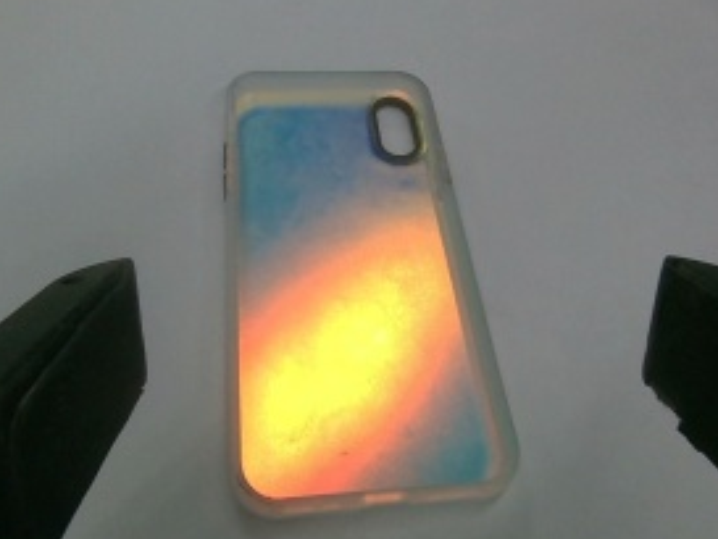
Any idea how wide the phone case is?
About 3 in.
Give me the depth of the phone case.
About 6 in.
